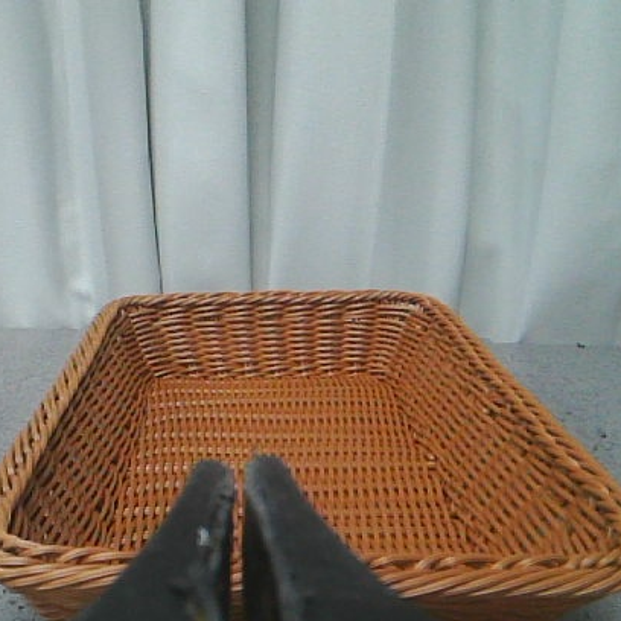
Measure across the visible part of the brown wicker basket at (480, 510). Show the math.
True span ≈ 24.5 cm
Edges: (16, 441), (617, 484)
Apparent span = √((617 − 16)² + (484 − 441)²) = 603 px
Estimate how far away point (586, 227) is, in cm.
61.5
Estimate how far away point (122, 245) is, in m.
0.66
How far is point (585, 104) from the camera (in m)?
0.59
